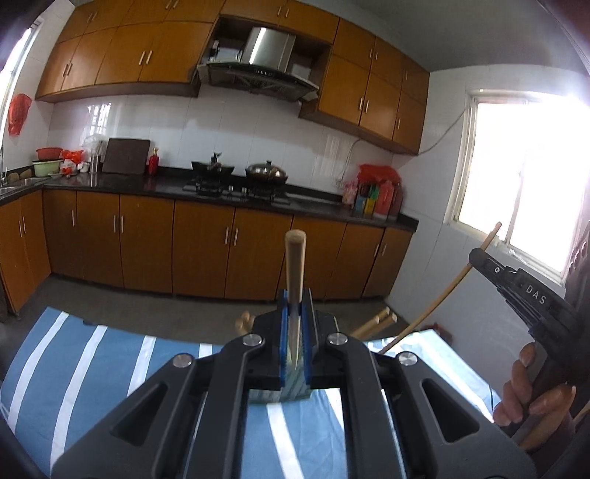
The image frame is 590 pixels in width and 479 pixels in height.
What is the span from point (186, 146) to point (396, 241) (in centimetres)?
200.0

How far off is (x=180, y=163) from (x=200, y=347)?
65.99 inches

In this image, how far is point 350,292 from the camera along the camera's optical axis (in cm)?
193.9

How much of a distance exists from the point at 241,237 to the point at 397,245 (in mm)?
1363

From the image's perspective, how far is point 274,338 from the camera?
0.252 ft

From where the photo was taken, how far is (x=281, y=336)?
7.7 centimetres

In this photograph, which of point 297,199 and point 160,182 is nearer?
point 160,182

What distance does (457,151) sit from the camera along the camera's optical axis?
146.5 centimetres

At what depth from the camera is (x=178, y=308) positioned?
1400 millimetres

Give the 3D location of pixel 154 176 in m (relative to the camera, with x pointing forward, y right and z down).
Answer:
(1.520, -1.121, -0.513)

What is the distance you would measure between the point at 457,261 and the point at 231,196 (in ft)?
5.80

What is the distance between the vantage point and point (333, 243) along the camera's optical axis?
1.68 meters

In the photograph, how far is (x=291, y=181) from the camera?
79.37 inches

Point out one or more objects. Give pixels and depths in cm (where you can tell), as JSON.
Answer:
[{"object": "gas stove", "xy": [236, 191], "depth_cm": 150.6}, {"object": "steel range hood", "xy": [266, 62]}, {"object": "wooden chopstick", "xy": [295, 258]}]

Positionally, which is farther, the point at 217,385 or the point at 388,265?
the point at 388,265

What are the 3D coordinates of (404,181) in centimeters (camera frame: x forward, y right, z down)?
(207.7, 113.2, -60.7)

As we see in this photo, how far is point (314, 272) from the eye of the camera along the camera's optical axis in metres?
1.73

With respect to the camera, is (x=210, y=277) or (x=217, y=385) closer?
(x=217, y=385)
